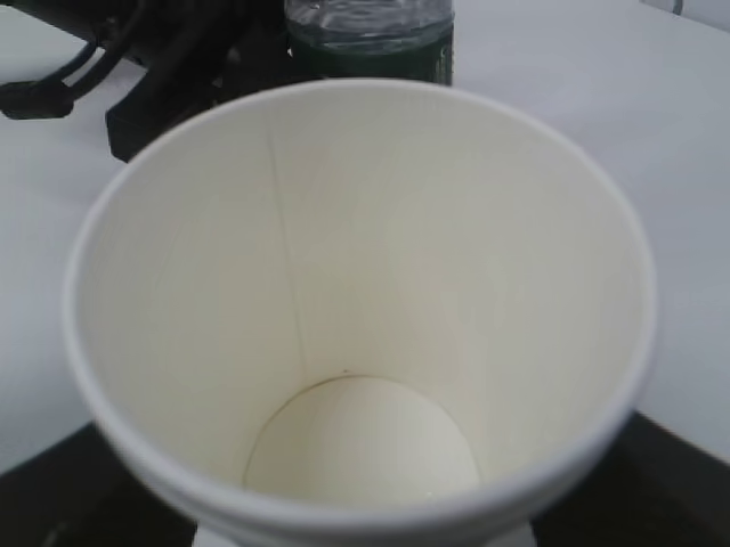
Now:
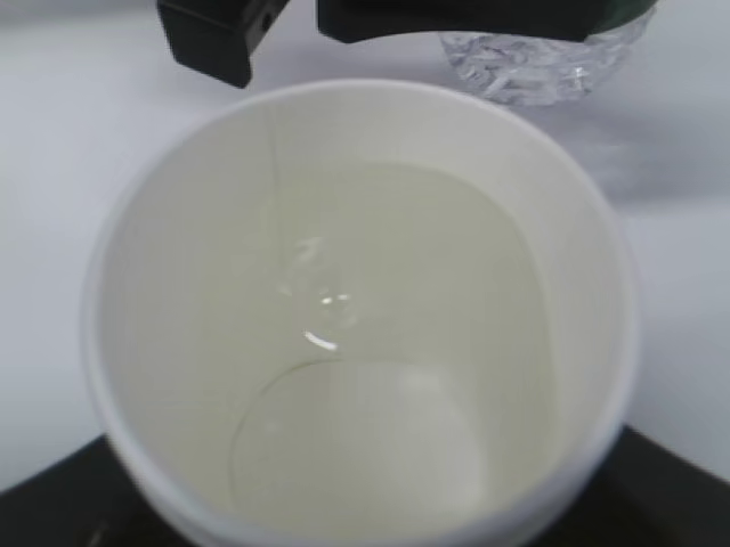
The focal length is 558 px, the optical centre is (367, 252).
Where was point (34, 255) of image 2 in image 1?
[3, 278]
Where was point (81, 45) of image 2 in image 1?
out of view
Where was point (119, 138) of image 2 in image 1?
[58, 191]
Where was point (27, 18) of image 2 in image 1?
out of view
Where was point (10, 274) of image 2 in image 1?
out of view
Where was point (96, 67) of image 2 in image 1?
[15, 150]
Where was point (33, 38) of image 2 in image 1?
out of view
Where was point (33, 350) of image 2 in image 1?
[30, 339]
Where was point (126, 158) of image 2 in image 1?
[71, 203]
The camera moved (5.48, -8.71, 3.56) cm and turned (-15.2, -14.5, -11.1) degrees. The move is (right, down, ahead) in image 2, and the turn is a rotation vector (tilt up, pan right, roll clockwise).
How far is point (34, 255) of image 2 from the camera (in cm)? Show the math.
Match in image 1: (3, 278)
Lens distortion: small
Corrected for the turn = (3, 278) rotated by (15.2, 14.5, 11.1) degrees = (185, 81)
Shift in y = 81 − 255 = -174 px
Pixels from centre = 81 − 252 = -171 px
Depth = (focal length × move down − pixels from centre × move ahead) ÷ shift = (558 × (-8.71) − (-171) × 3.56) ÷ (-174) = (-4860.18 − (-608.76)) ÷ (-174) = -4251.42 ÷ (-174) = 24.4 cm
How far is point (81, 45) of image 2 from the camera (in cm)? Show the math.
Match in image 1: out of view, so can't triangulate
Depth by eye ≈ 35.2 cm
